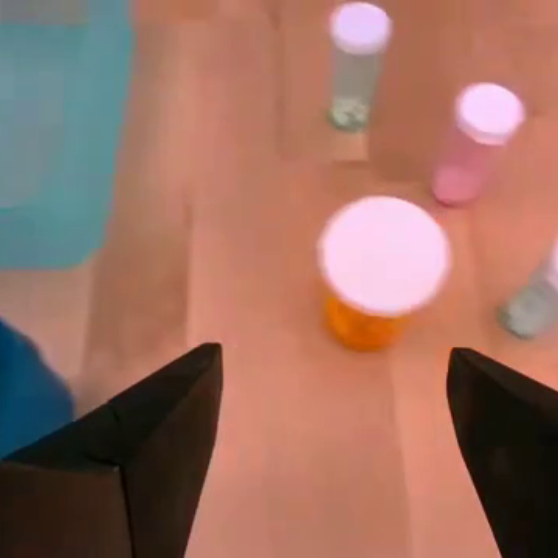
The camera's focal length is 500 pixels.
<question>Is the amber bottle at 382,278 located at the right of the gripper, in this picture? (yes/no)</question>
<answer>Yes</answer>
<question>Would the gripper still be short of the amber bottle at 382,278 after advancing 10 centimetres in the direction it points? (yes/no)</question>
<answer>No</answer>
